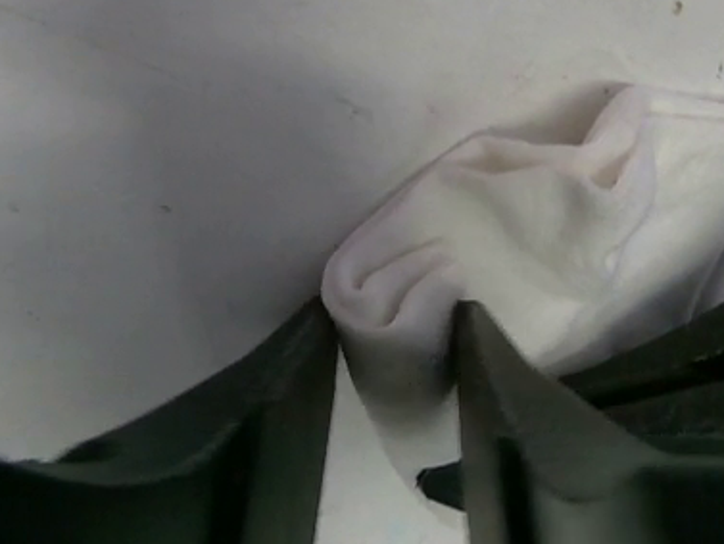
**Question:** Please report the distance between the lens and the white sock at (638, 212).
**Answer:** 0.158 m

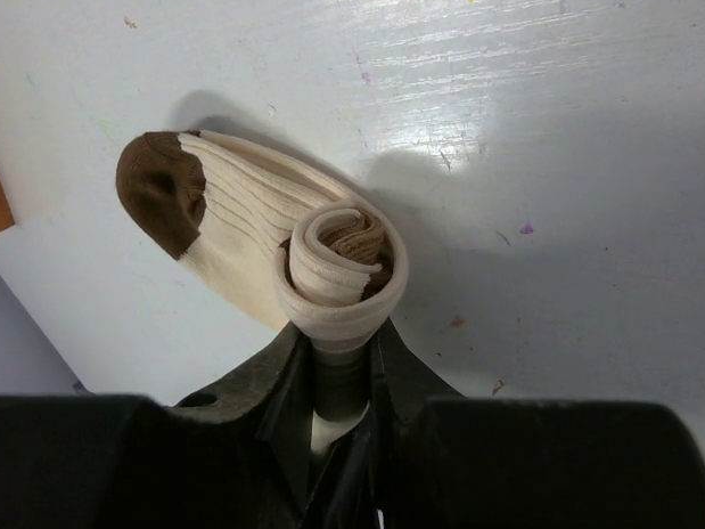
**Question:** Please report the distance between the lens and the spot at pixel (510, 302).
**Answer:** 0.123 m

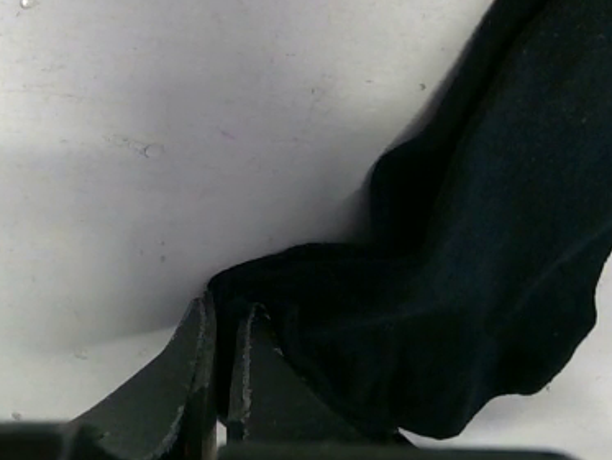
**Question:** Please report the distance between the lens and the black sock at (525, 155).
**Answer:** 0.155 m

